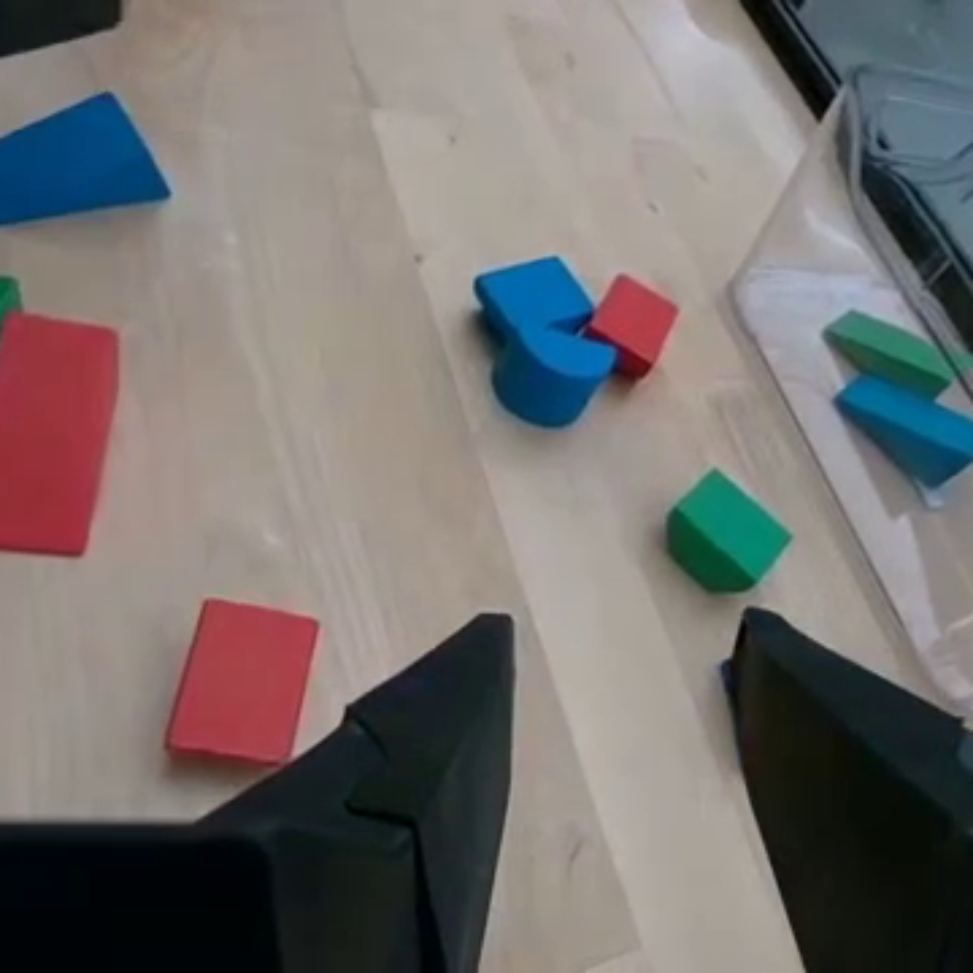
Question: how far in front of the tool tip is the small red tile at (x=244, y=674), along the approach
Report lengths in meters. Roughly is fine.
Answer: 0.09

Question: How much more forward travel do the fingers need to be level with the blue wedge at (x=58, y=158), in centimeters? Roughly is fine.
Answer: 21

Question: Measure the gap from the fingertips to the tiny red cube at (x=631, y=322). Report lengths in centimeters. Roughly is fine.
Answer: 25

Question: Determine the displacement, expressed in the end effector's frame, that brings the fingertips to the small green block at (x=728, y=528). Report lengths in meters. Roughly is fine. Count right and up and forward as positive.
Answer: 0.05, -0.06, 0.19

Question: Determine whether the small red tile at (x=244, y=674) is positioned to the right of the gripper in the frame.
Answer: nope

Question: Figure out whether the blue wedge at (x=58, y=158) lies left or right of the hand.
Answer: left

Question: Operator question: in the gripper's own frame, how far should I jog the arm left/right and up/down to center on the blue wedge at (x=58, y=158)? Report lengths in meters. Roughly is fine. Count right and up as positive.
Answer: -0.18, 0.06

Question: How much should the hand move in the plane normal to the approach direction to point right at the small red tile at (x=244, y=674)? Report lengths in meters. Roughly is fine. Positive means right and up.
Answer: -0.09, -0.06

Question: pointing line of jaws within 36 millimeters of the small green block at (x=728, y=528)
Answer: nope

